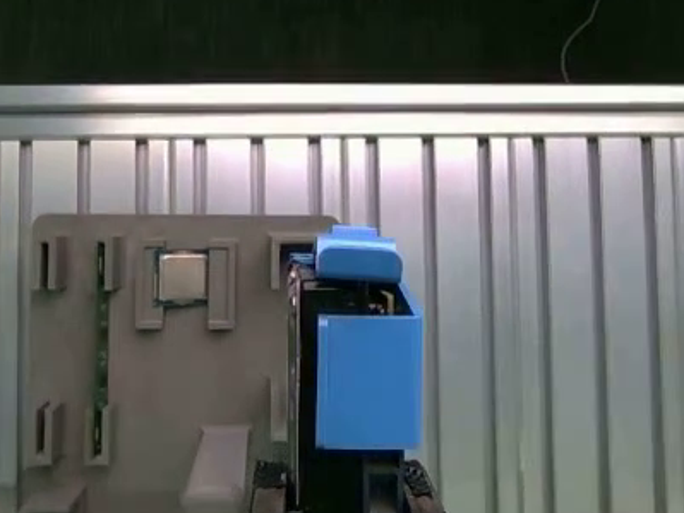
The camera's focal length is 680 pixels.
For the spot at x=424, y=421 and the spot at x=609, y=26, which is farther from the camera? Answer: the spot at x=609, y=26
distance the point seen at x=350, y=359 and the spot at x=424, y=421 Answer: about 0.367 m
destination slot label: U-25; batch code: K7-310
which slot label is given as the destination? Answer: it's slot U-25
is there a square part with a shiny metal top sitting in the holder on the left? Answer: yes, a square metal-topped part is sitting in the holder.
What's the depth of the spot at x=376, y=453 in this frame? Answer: about 0.133 m
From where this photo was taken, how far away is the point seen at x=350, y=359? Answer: about 0.127 m
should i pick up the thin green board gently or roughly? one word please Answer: gently
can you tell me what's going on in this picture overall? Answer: a gripper at the bottom is by a blue and black part in the middle of the view. to the left is a grey holder with slots, carrying a thin green board and a small square metal-topped piece. behind it all is a ridged silver metal surface, with a dark area along the top.
